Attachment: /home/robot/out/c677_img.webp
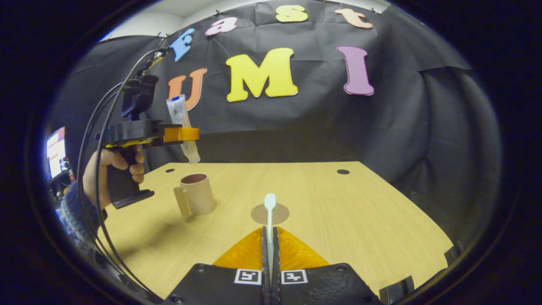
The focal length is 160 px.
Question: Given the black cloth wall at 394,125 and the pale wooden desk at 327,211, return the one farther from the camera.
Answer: Between the black cloth wall at 394,125 and the pale wooden desk at 327,211, the greater distance from the camera belongs to the black cloth wall.

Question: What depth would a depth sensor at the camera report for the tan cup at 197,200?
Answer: The scene depth at the tan cup at 197,200 is 329 millimetres.

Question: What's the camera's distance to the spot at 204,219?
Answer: In camera coordinates, the spot at 204,219 has a depth of 324 millimetres.

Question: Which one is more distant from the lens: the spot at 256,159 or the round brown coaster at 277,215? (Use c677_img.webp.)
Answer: As for the spot at 256,159 and the round brown coaster at 277,215, the farther away is the spot at 256,159.

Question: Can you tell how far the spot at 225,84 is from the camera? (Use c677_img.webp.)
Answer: Measured from the camera, the spot at 225,84 is 695 millimetres away.

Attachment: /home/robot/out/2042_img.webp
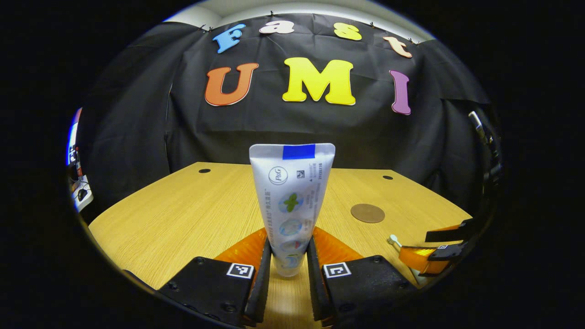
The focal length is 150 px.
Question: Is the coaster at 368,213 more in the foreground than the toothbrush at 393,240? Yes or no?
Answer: No

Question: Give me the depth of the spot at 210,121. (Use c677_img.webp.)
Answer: Relative to the camera, the spot at 210,121 sits at a depth of 738 millimetres.

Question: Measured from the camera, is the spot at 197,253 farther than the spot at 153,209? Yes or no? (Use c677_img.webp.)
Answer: No

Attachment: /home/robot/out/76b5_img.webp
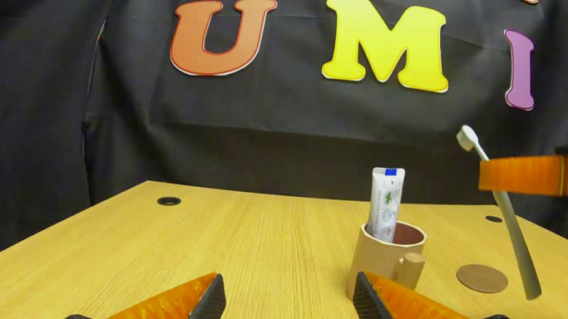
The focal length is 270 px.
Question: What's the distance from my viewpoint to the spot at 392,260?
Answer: The scene depth at the spot at 392,260 is 228 millimetres.

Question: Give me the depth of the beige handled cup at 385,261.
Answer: Seen from the camera, the beige handled cup at 385,261 lies at a depth of 231 millimetres.

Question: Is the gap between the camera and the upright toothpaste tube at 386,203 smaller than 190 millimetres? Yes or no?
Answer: No

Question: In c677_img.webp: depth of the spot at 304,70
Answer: The camera sees the spot at 304,70 at a depth of 595 millimetres.

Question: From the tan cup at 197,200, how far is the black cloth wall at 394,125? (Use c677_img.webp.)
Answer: The direct distance between the tan cup at 197,200 and the black cloth wall at 394,125 works out to 822 millimetres.

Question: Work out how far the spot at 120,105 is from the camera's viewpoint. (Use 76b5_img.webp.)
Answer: The spot at 120,105 is at a depth of 631 millimetres.

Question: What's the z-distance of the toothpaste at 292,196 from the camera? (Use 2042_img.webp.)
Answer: The toothpaste at 292,196 has a depth from the camera of 77 millimetres.

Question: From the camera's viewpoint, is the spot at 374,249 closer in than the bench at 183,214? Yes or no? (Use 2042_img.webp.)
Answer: Yes

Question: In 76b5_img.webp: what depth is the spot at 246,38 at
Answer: The distance between the lens and the spot at 246,38 is 616 millimetres.

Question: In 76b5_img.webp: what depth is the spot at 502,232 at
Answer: From where the picture was taken, the spot at 502,232 is about 438 millimetres away.

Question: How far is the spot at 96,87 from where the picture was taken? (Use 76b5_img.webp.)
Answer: By my estimate, the spot at 96,87 is 603 millimetres from the camera.

